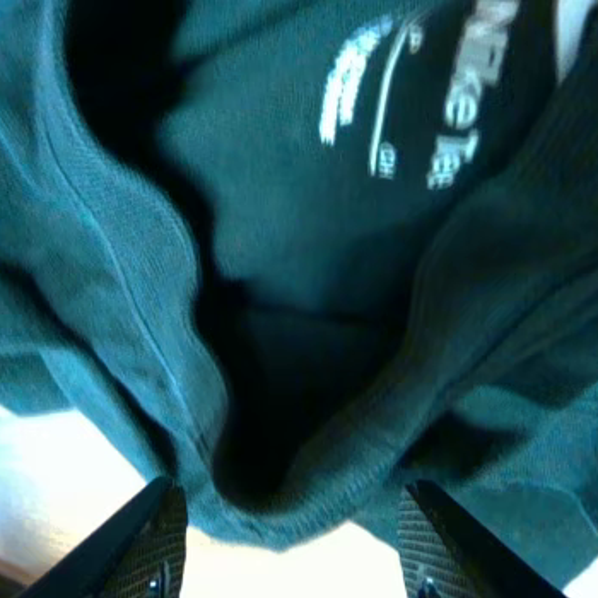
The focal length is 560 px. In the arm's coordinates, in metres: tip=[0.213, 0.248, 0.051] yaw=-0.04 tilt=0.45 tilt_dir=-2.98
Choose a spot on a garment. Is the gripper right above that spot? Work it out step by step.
Garment: pixel (369, 253)
Where the gripper would land: (329, 443)
Error right in the image ≈ -0.005 m, ignoring height (the point only appears right of the landing spot because of the viewpoint)
Error up in the image ≈ 0.027 m
Image right, in the arm's axes = (cos(yaw), sin(yaw)) = (cos(-0.04), sin(-0.04)) = (0.999, -0.040)
Image up, in the arm's axes = (-sin(yaw), cos(yaw)) = (0.040, 0.999)
Move = error right × image right + error up × image up = -0.005 × (0.999, -0.040) + 0.027 × (0.040, 0.999) = (-0.004, 0.027) m
Goal = tip + move = (0.213, 0.248) + (-0.004, 0.027) = (0.209, 0.275) m
Distance to move = √((-0.004)² + 0.027²) = 0.027 m
Lined up (within 0.02 m)? 0.027 ≥ 0.02, so no
